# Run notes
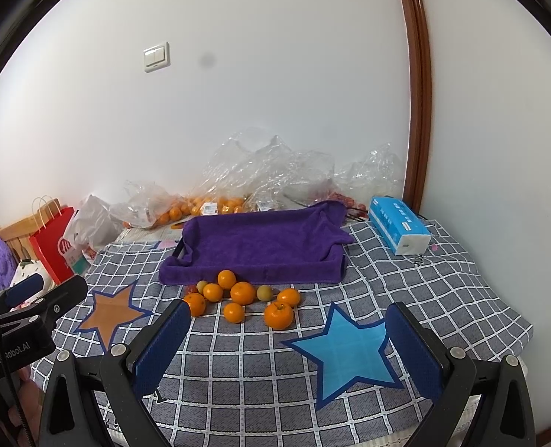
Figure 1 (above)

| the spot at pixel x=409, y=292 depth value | 334 mm. |
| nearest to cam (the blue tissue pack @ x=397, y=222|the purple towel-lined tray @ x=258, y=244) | The blue tissue pack. |
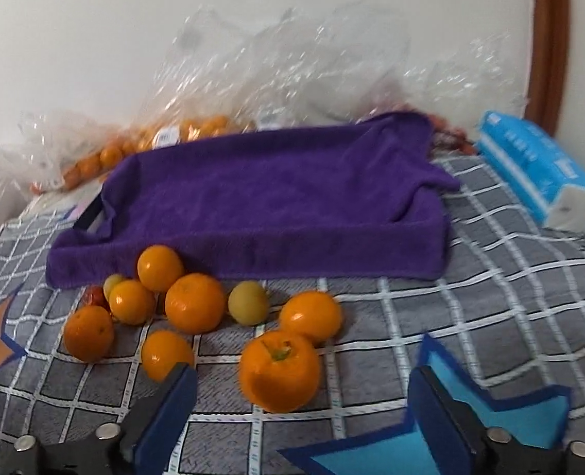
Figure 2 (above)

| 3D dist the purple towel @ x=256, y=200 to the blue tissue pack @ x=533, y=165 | 277 mm. |
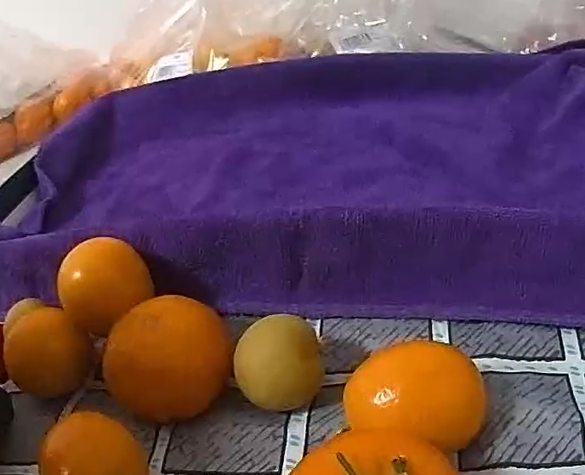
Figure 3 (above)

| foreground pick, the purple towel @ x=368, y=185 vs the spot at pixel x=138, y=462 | The spot at pixel x=138, y=462. |
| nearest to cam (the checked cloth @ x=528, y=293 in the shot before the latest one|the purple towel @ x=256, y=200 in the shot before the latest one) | The checked cloth. |
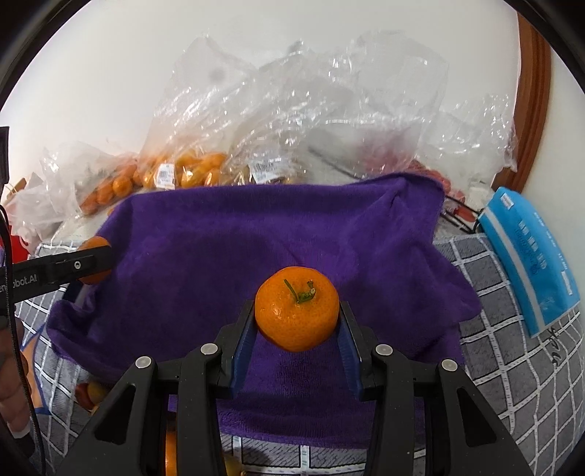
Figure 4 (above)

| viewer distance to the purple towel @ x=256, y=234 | 215 mm. |
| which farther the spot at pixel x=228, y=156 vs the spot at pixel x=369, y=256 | The spot at pixel x=228, y=156. |
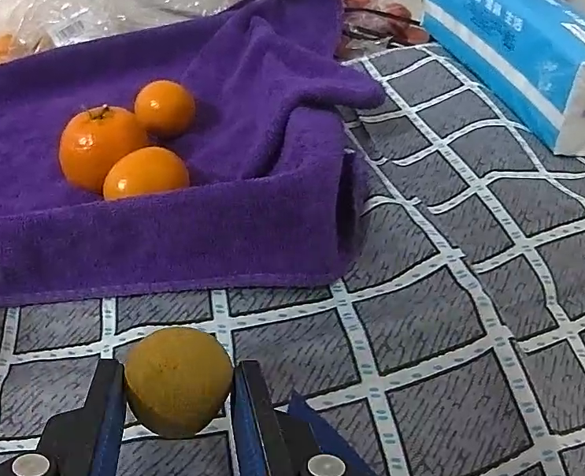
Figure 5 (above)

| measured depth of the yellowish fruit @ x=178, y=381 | 101 mm. |
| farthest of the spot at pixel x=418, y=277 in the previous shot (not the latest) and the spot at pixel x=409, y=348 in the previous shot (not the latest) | The spot at pixel x=418, y=277 in the previous shot (not the latest). |
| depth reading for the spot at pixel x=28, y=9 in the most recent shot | 349 mm. |
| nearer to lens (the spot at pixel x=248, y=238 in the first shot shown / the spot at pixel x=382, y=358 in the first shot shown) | The spot at pixel x=382, y=358 in the first shot shown. |
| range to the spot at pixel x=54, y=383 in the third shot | 162 mm. |
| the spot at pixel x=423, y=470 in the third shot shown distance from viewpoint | 89 mm. |
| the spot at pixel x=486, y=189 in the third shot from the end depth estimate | 220 mm. |
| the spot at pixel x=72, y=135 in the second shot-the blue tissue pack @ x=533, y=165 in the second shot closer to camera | The blue tissue pack @ x=533, y=165 in the second shot. |
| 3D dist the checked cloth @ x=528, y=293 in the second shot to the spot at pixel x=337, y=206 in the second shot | 175 mm. |
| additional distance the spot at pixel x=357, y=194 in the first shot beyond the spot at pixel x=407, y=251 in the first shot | 196 mm. |
